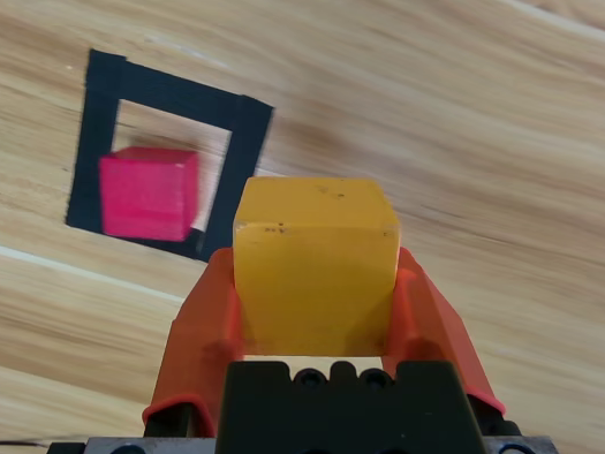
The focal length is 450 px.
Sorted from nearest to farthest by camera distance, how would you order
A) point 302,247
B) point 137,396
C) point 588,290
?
point 302,247 → point 588,290 → point 137,396

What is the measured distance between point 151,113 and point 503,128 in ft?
0.64

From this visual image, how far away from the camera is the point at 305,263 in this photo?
0.372 ft

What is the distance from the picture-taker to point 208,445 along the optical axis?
2.96 inches

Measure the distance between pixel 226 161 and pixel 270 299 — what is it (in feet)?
0.51

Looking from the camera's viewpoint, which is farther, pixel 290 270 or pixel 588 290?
pixel 588 290

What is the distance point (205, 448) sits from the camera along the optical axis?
74 millimetres

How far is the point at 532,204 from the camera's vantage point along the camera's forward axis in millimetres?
268

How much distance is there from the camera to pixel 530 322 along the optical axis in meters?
0.29

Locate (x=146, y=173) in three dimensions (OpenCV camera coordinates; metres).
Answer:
(-0.076, -0.026, 0.219)

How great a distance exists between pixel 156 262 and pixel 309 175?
0.11 metres

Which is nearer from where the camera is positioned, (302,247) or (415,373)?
(415,373)

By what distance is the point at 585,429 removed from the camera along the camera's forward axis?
324 mm

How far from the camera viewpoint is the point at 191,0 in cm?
23.1

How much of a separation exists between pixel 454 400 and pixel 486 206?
0.21 m

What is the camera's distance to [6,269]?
0.28m

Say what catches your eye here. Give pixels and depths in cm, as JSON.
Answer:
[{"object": "black tape square", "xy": [103, 103], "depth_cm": 24.7}, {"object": "red cube", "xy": [150, 193], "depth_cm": 22.3}]

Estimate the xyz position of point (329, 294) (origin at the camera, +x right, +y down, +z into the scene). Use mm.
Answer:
(7, 17, 117)
